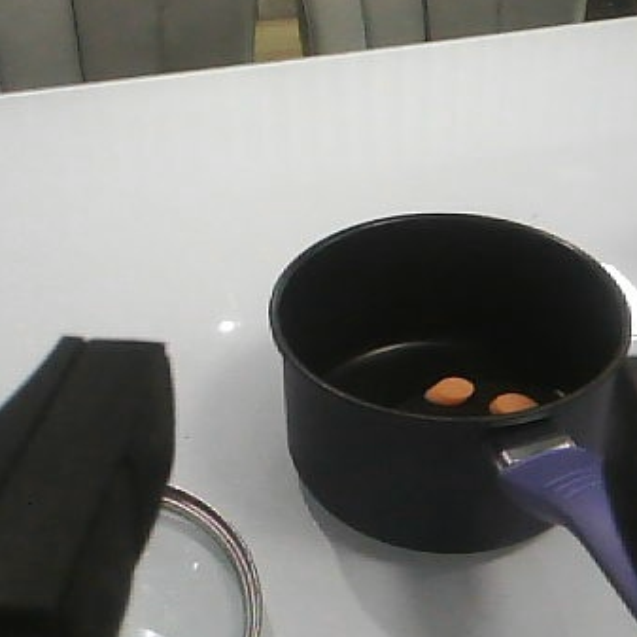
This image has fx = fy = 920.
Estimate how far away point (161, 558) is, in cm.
41.6
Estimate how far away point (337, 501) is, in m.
0.423
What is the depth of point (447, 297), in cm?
52.5
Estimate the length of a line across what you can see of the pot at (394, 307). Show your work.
Physical size ≈ 17.3 cm
Opposite edges: (446, 215), (460, 551)
Size in the image = sqrt((460 - 446)^2 + (551 - 215)^2) = 336 px
